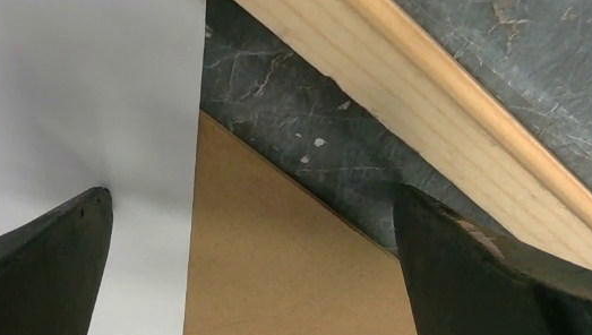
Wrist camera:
Query: The spot at pixel (8, 334) — depth? Report lengths in cm. Reply in plain English.
Result: About 8.4 cm from the camera.
Query: At what distance from the camera does the spot at pixel (365, 137) appear? Report lengths in cm. Reply in plain English.
Result: About 14.2 cm from the camera.
Query: Going by depth from the camera, is the spot at pixel (153, 305) the nearer one relative to the spot at pixel (331, 95)? Write 1 for yes and 0 for no.
Result: 0
